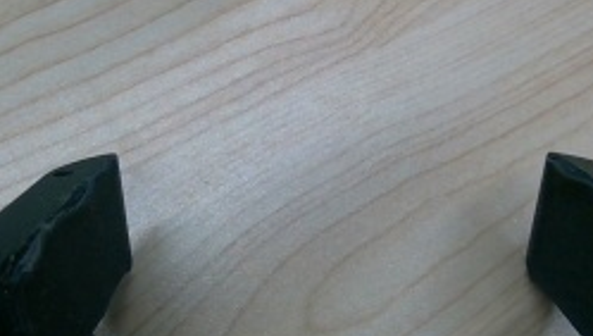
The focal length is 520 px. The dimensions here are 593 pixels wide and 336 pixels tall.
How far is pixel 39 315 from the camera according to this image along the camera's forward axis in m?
0.065

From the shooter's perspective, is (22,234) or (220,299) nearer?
(22,234)

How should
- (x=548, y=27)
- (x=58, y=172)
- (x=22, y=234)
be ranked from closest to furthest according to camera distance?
(x=22, y=234) < (x=58, y=172) < (x=548, y=27)

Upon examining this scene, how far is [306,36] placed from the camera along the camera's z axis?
0.128m

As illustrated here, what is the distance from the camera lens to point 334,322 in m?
0.096

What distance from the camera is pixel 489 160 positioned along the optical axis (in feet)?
0.371

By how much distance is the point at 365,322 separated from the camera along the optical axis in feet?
0.316

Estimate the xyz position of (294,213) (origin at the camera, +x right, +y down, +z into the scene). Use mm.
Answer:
(-1, 9, 107)

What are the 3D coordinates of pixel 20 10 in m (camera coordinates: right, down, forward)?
(-0.069, -0.039, 0.130)

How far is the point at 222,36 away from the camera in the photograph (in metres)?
0.128

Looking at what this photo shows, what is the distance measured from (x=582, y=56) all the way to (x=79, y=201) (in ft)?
0.387

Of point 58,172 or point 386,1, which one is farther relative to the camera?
point 386,1

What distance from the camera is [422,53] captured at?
0.414 feet

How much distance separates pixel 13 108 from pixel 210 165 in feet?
0.157

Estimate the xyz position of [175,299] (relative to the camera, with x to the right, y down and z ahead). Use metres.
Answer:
(-0.023, 0.025, 0.098)

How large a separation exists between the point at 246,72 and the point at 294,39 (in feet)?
0.049

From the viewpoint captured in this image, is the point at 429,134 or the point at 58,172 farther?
the point at 429,134

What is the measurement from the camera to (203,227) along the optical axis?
0.105 m

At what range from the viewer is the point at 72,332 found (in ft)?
0.241

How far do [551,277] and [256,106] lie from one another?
0.070 meters

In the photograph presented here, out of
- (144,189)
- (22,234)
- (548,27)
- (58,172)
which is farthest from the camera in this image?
(548,27)

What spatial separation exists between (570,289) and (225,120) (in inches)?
2.98

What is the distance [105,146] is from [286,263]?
4.8 cm
